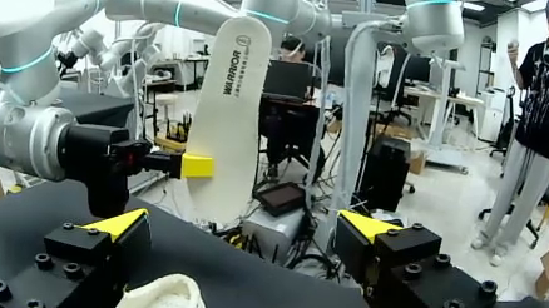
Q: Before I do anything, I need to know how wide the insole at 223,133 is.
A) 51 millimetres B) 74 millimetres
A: B
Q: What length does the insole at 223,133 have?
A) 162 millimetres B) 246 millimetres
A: B
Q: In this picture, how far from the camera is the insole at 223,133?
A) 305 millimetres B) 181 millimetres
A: A
